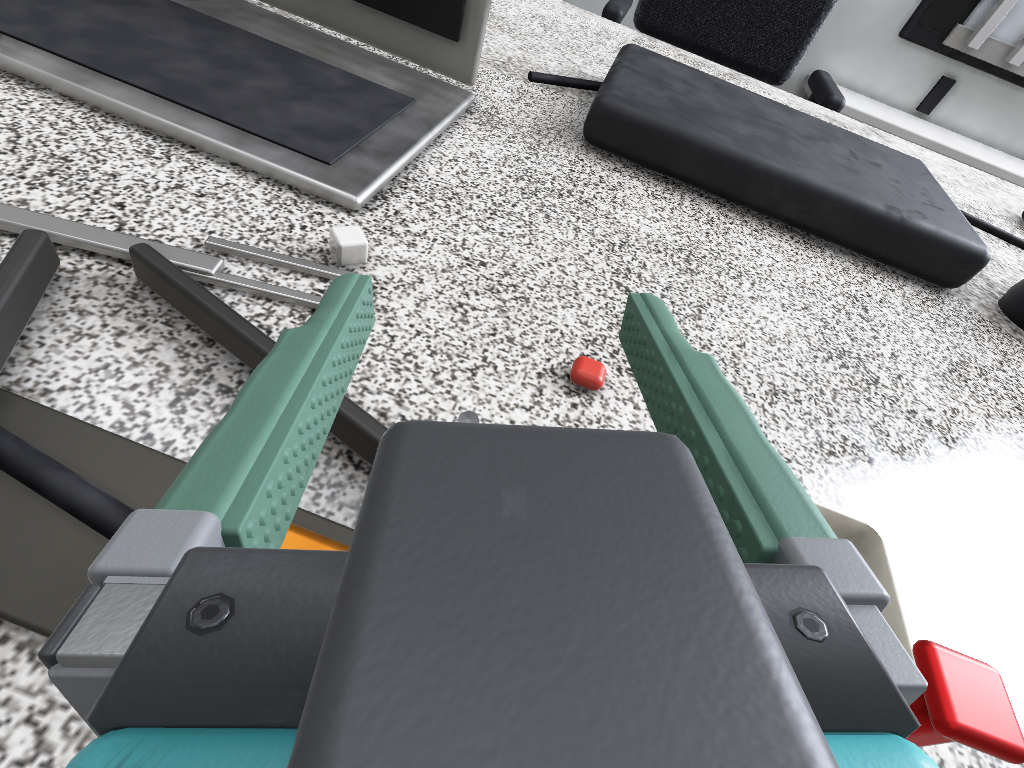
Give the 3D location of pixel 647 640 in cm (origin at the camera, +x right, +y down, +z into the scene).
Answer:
(0.9, 1.7, 3.4)

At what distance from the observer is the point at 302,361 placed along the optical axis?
11.4 cm

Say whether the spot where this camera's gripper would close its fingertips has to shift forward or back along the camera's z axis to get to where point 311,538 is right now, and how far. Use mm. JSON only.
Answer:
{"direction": "forward", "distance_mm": 46}

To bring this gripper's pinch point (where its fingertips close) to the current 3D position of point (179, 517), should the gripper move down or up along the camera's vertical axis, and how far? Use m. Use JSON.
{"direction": "down", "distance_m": 0.044}

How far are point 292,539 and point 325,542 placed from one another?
1.3 cm

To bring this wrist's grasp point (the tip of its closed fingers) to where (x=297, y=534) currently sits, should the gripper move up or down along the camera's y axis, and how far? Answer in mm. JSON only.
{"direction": "down", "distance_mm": 87}

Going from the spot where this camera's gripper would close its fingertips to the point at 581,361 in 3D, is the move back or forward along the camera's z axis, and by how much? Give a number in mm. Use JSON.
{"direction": "forward", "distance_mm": 181}

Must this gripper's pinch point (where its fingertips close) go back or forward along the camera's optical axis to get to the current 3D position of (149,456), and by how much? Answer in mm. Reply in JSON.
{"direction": "forward", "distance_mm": 72}

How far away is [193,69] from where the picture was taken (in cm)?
45.8

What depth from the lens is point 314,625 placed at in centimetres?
5.5

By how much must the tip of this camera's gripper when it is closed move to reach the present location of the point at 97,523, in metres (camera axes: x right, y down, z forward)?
(-0.167, 0.082, 0.044)

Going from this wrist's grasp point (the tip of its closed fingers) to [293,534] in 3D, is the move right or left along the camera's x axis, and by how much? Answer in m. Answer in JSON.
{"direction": "left", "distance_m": 0.086}

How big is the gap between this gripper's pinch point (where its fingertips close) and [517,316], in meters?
0.217

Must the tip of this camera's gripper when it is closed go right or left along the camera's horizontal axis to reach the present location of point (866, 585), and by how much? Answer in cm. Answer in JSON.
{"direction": "right", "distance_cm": 5.6}

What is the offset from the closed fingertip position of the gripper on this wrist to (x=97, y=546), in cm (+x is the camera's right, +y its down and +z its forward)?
(-16.6, 9.1, 4.3)

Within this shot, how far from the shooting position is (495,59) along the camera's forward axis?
0.740 meters

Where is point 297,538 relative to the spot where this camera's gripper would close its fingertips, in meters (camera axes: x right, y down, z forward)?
(-0.085, 0.088, 0.044)

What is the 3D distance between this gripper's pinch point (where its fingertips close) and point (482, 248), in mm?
275
